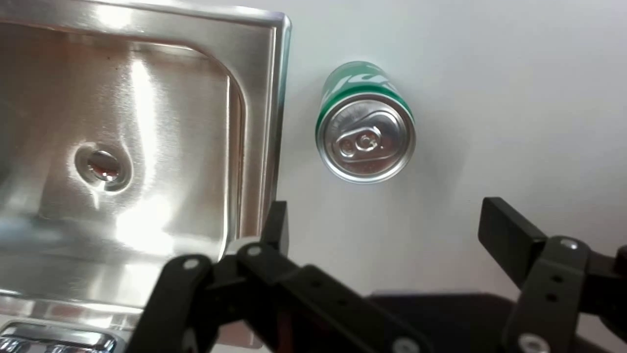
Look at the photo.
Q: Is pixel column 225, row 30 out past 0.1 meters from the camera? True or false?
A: true
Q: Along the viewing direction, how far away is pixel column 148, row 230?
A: Close to 49.2 centimeters.
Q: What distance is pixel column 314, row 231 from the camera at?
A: About 43.2 centimeters from the camera.
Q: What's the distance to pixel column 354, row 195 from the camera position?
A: I'd say 40.1 centimeters.
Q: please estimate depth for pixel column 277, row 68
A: Close to 28.6 centimeters.
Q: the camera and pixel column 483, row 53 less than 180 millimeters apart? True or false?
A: false
